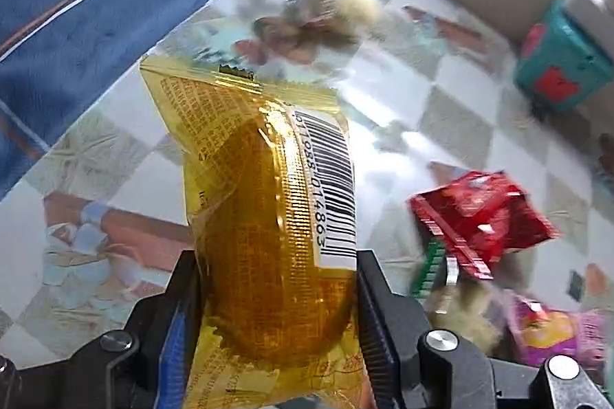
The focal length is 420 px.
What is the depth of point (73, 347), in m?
0.170
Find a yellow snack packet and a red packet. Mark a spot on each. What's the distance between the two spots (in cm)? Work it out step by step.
Yellow snack packet: at (269, 182), depth ~ 10.2 cm
Red packet: at (483, 216), depth ~ 22.9 cm
Gap across the image ~ 13.0 cm
Depth gap = 22.9 - 10.2 = 12.7 cm
Distance = sqrt(gap across the image**2 + depth gap**2) = sqrt(13.0**2 + 12.7**2) = 18.2 cm
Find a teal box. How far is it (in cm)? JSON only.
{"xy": [559, 67], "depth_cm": 31.9}
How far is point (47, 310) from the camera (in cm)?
17.5
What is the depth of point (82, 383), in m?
0.062
